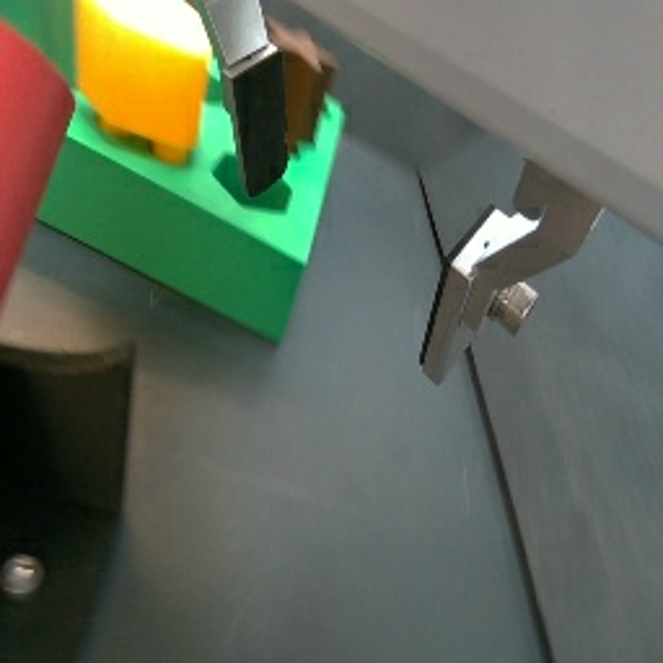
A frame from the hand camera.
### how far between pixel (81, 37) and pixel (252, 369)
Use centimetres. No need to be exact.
15 centimetres

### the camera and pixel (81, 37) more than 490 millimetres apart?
No

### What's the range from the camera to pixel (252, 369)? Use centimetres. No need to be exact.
24 centimetres

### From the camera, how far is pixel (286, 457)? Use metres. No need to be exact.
0.21 metres

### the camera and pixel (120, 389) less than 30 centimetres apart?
Yes

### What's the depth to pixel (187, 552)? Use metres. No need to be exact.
0.17 metres

